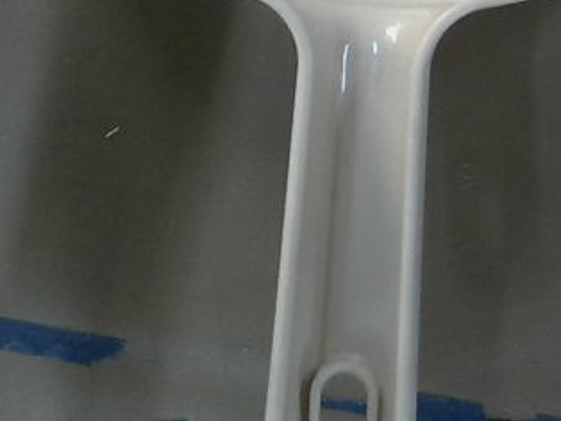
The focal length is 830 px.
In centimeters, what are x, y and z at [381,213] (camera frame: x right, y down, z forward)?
(2.6, 0.1, 21.5)

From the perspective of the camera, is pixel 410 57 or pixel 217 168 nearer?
pixel 410 57

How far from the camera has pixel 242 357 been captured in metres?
0.24

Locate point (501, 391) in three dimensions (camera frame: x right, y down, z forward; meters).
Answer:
(0.062, 0.051, 0.232)

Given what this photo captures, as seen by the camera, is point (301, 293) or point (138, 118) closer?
point (301, 293)

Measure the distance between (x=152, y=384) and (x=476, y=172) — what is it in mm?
110

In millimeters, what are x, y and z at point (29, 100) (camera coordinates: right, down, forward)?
(-72, -32, 246)

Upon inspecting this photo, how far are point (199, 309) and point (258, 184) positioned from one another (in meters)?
0.04

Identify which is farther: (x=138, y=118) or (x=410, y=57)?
(x=138, y=118)

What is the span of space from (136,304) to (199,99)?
0.06 meters

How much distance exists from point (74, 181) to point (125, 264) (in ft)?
0.09

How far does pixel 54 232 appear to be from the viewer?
0.814ft

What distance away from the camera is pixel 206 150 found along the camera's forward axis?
0.785ft

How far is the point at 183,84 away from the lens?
0.24 m

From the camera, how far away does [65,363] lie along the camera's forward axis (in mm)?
251

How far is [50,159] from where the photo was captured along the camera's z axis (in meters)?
0.25

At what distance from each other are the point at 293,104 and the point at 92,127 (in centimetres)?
5.9

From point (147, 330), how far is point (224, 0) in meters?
0.10

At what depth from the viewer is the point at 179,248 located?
0.24 m

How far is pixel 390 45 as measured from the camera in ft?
0.71

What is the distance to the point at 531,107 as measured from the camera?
0.735 feet
